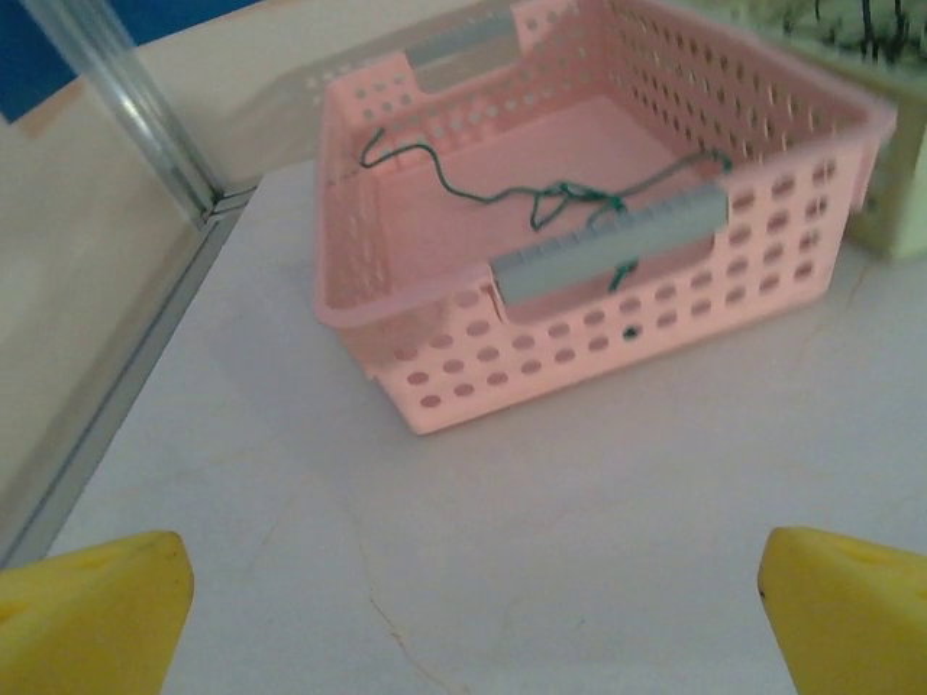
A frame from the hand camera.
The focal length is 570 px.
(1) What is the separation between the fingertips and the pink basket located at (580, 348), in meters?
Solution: About 0.148 meters.
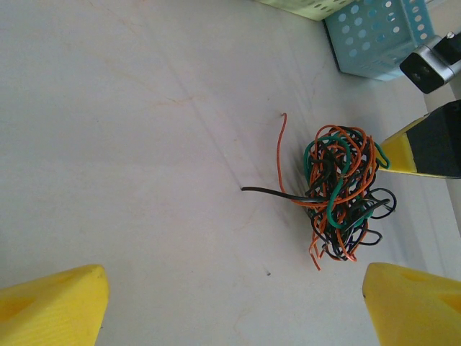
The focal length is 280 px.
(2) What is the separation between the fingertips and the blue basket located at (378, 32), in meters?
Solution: About 0.331 meters.
